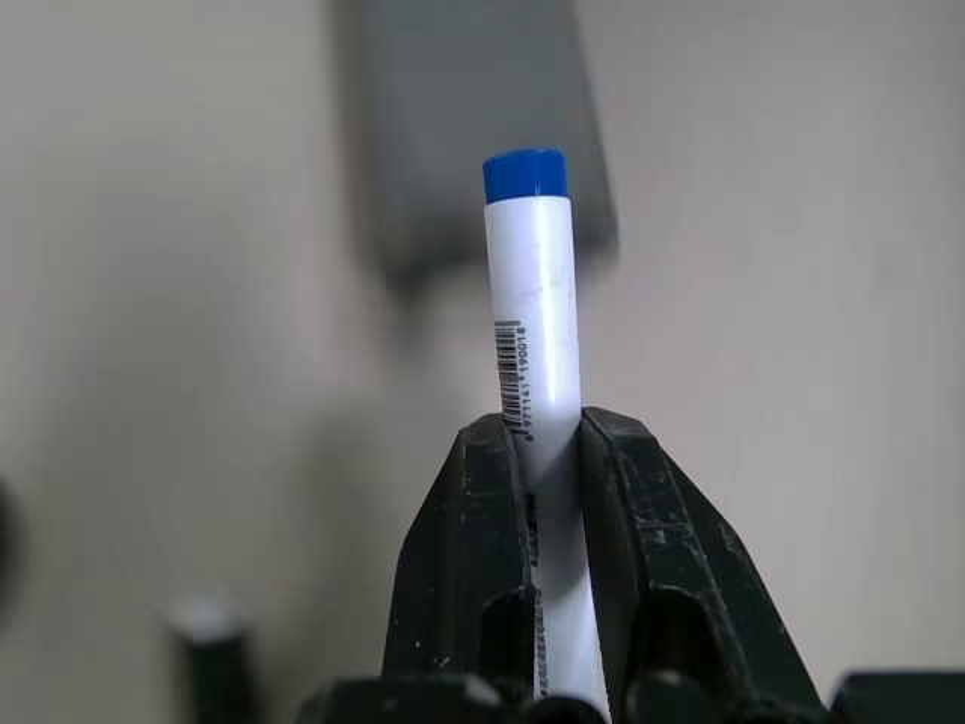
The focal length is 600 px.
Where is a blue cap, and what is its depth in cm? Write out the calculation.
Location: (528, 172)
Opposite edges: (485, 177), (564, 171)
Size in pixels = √((564 - 485)² + (177 - 171)²) = 79 px
Actual size ≈ 1.2 cm
Distance = focal length · actual size / size in pixels = 600 · 1.2 / 79 = 9.1 cm
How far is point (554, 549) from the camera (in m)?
0.094
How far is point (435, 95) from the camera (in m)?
0.158
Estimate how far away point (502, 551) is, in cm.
6.5
